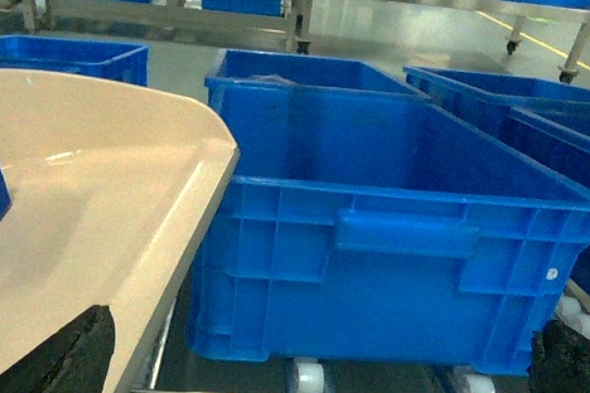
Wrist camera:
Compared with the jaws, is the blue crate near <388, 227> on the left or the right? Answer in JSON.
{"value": "right"}
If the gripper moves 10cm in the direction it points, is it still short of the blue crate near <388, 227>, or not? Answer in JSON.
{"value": true}
